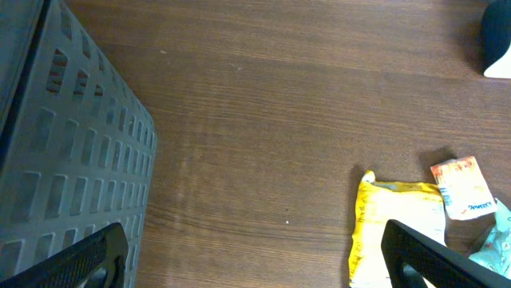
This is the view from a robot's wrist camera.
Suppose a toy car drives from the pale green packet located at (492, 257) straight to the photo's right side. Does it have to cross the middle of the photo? no
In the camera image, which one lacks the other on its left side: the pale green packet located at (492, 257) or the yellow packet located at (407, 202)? the yellow packet
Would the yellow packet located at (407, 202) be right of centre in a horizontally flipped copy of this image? no
